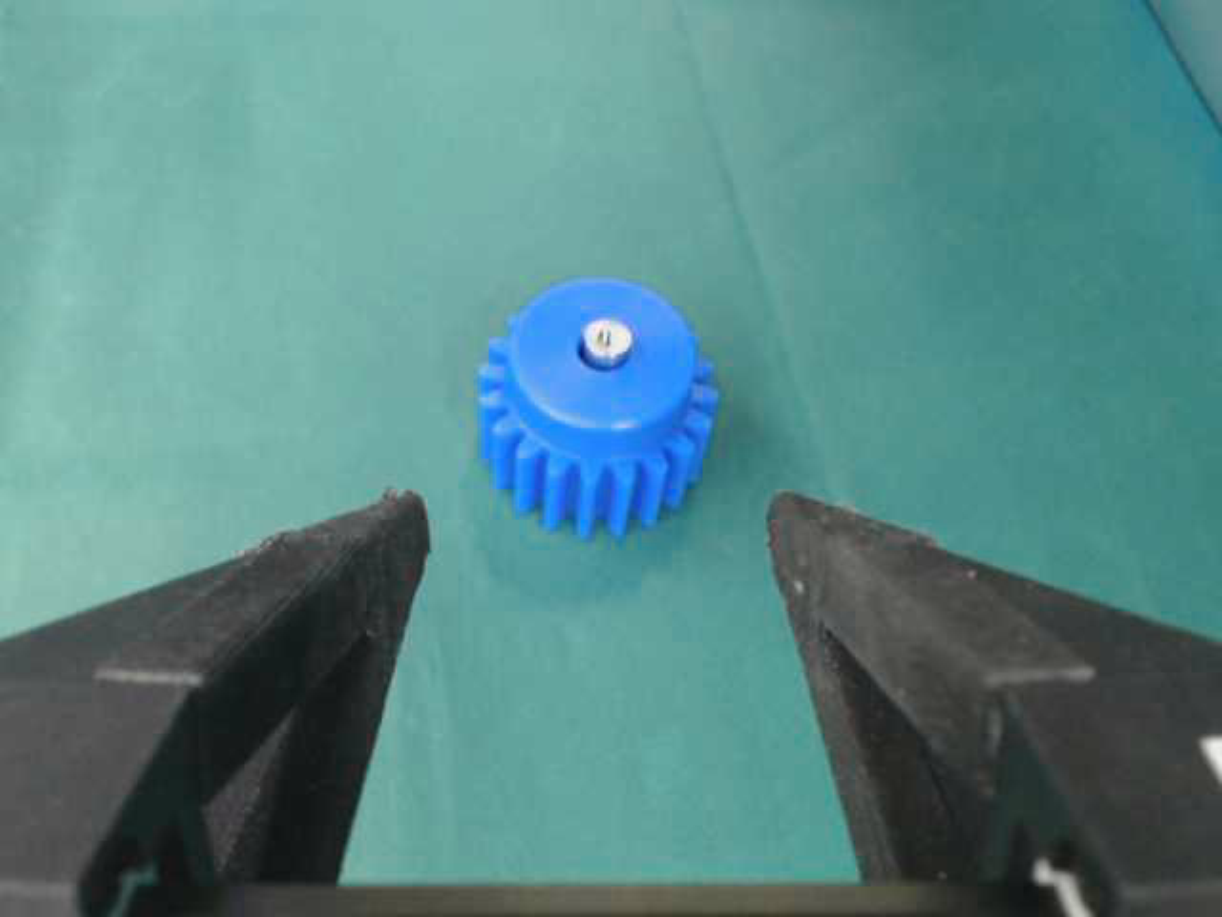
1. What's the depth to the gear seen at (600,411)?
12.2 in
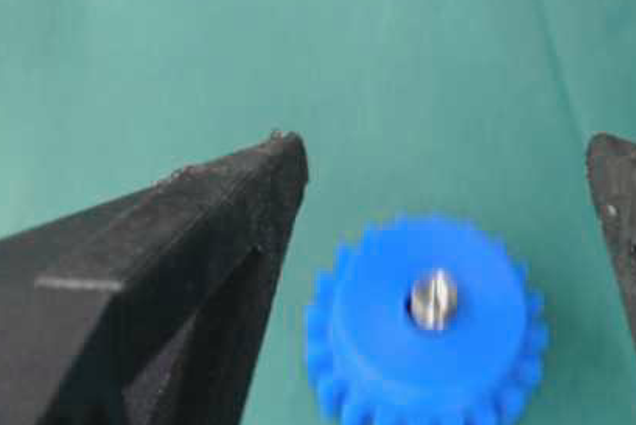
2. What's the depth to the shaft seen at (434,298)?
9.9 in
